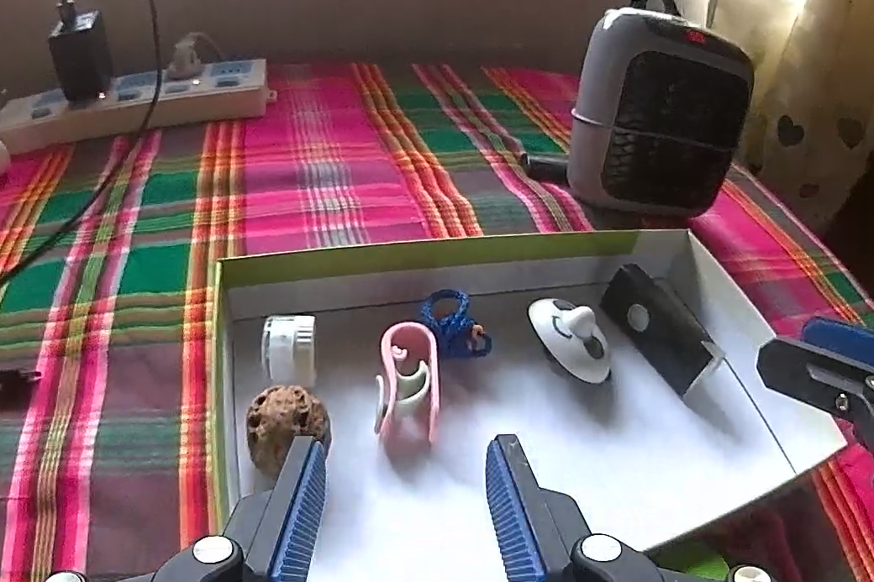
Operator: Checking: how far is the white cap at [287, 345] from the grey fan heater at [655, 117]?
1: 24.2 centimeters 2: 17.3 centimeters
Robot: 1
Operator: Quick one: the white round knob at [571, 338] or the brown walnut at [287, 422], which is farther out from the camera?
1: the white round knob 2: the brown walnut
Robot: 1
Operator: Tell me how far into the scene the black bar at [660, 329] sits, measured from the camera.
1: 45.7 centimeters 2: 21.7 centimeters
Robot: 2
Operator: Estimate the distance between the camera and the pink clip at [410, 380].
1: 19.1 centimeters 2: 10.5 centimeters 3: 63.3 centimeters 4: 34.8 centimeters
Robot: 1
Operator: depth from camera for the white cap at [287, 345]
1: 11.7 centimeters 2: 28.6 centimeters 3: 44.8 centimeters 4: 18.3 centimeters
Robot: 4
